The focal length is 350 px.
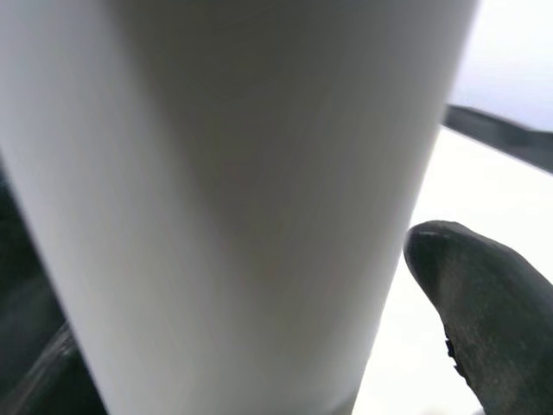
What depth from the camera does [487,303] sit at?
6.6 cm

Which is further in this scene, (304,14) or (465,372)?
(465,372)

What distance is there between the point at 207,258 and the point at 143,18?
0.036 m

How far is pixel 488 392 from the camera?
6.5 centimetres

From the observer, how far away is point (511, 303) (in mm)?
62

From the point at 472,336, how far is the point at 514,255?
18mm

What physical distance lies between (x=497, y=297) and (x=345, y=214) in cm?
3.6

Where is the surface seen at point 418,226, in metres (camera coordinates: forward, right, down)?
(0.087, 0.036, 0.006)

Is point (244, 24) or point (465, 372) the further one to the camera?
point (465, 372)

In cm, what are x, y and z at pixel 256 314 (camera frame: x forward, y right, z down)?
(5.6, -0.3, 1.8)

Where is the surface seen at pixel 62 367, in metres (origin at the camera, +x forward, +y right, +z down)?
(0.057, -0.035, 0.027)

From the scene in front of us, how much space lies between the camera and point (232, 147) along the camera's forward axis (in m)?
0.039

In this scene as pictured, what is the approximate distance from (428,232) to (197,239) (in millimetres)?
57

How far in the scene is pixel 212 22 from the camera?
34mm

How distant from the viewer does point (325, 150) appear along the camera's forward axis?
4.3cm

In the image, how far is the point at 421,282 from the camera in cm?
8.7

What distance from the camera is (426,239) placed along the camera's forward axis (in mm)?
82

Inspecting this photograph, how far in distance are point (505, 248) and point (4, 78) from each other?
9.1 centimetres

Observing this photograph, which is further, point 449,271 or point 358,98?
point 449,271

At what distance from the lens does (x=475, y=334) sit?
0.069 meters
